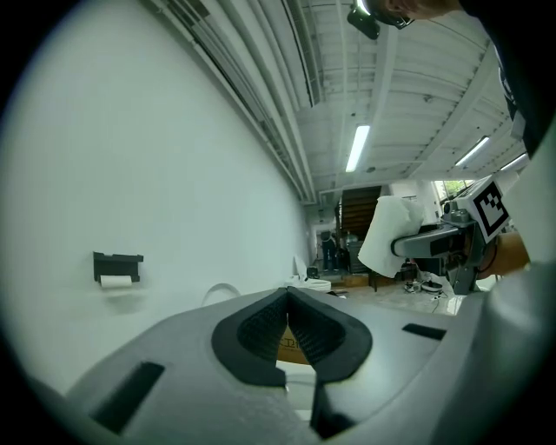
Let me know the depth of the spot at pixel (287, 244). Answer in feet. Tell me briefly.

It's 7.8 feet away.

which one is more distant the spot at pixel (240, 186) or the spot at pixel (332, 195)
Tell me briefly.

Farther: the spot at pixel (332, 195)

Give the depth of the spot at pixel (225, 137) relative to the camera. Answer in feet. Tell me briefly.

3.1 feet, roughly.

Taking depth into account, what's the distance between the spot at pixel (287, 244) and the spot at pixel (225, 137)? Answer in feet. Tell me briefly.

6.3 feet

